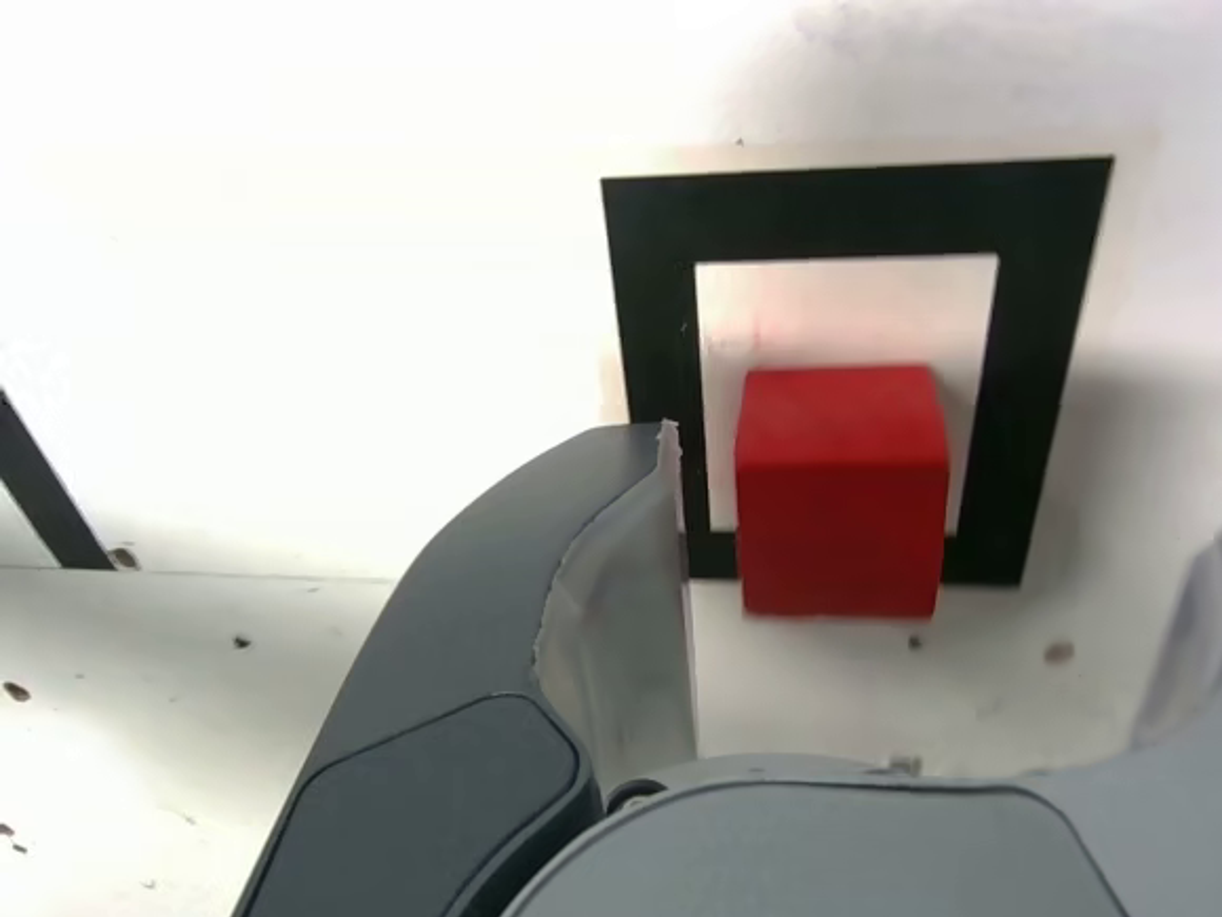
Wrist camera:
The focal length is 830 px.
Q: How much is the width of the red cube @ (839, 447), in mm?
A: About 38 mm.
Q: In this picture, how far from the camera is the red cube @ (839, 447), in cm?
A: About 15.4 cm.
